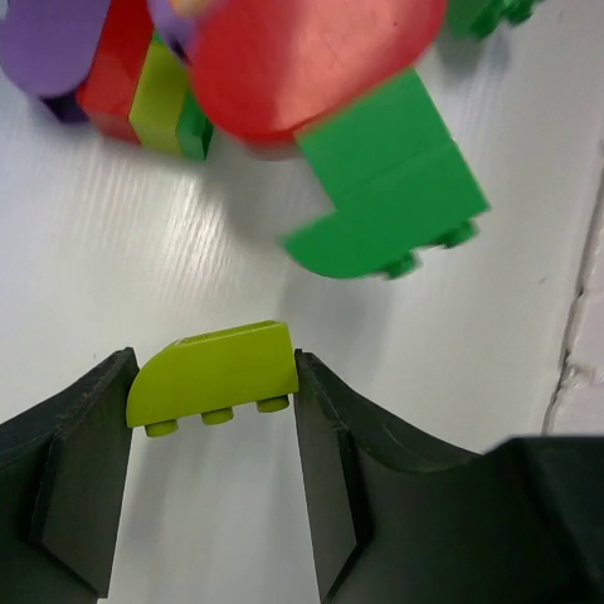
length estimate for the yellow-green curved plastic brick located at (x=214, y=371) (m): 0.044
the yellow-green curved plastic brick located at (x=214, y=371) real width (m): 0.023
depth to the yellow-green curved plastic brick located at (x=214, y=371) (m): 0.128
